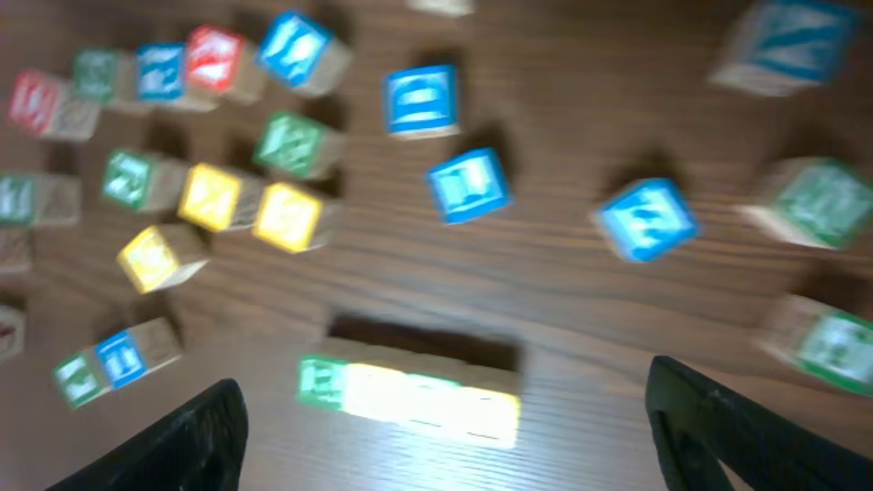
sideways + vertical offset from gripper axis to the B-sided cube seen at (304, 55)
Reply in plain English.
For a straight-on approach to the B-sided cube seen at (304, 55), shift the end effector 6.8 centimetres left and 6.5 centimetres up.
Could you work out how far sideways the hand needs to shift to line up with the yellow cube seen at (374, 382)? Reply in plain English.
Measured sideways from the fingers, the position of the yellow cube seen at (374, 382) is 3.2 centimetres left.
What's the along-axis gap between the gripper tips and the yellow cube seen at (374, 382)? Reply in plain English.
The approach depth from the fingertips to the yellow cube seen at (374, 382) is about 11.6 centimetres.
In the approach direction, what's the distance between the fingertips and the B-sided cube seen at (304, 55)? Reply in plain English.
The fingertips would draw level with the B-sided cube seen at (304, 55) after a forward move of 17.8 centimetres.
